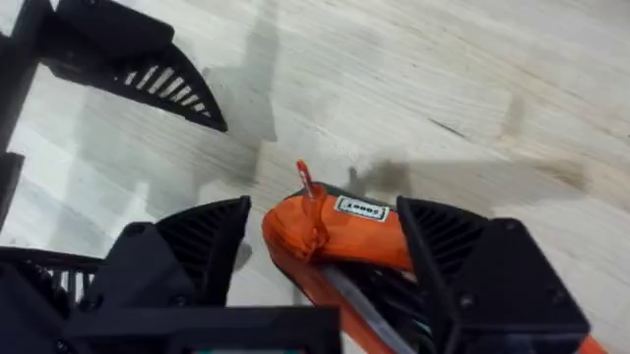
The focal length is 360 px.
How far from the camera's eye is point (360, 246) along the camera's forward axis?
20.3cm

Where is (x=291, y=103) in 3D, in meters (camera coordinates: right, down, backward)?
(-0.024, -0.059, -0.312)

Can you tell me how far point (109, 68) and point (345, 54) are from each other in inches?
7.15

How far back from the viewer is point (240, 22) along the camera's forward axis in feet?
1.063

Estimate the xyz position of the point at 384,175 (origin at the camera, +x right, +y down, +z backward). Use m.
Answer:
(0.053, 0.003, -0.294)

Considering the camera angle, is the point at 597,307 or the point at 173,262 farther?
the point at 597,307

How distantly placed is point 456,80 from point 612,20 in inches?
4.62

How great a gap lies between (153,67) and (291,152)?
0.133m

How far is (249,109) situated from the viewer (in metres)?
0.319

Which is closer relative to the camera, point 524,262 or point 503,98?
point 524,262

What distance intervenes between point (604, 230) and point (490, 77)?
0.460ft

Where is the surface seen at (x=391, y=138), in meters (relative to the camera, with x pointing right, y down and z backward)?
(0.059, -0.028, -0.294)

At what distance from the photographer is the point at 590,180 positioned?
265 mm

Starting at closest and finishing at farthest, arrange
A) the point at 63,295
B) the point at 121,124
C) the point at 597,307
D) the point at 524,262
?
the point at 524,262
the point at 63,295
the point at 597,307
the point at 121,124

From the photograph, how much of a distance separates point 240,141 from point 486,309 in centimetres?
25.4

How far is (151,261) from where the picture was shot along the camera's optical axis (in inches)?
4.97

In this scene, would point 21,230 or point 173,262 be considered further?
point 21,230

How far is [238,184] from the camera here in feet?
1.045

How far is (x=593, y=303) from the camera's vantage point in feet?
0.860

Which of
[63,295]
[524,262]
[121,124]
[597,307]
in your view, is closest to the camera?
[524,262]

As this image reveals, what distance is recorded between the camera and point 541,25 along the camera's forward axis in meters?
0.276

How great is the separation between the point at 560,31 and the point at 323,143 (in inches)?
7.89

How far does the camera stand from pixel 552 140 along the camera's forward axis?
0.271 metres
